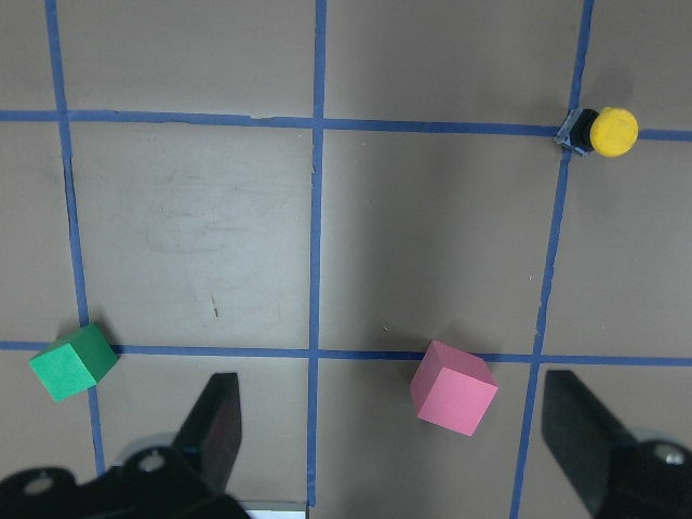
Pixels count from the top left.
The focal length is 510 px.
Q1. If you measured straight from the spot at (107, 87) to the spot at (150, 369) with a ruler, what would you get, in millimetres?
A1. Approximately 286 millimetres

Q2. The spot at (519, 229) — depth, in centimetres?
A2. Approximately 50 centimetres

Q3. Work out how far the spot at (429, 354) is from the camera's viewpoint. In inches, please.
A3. Approximately 21 inches

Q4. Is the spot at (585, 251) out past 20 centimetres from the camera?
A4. Yes

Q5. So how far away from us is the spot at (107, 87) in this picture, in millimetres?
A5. Approximately 461 millimetres

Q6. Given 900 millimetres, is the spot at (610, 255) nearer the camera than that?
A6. Yes

